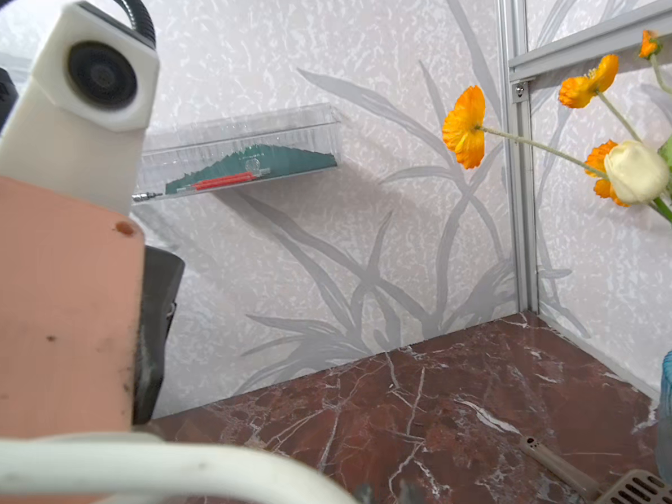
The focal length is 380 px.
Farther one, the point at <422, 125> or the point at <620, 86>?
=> the point at <422, 125>
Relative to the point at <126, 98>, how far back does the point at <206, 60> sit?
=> 442 millimetres
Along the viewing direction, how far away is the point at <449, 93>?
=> 620 millimetres
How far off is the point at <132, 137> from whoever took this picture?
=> 154 millimetres
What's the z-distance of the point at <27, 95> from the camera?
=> 141 millimetres
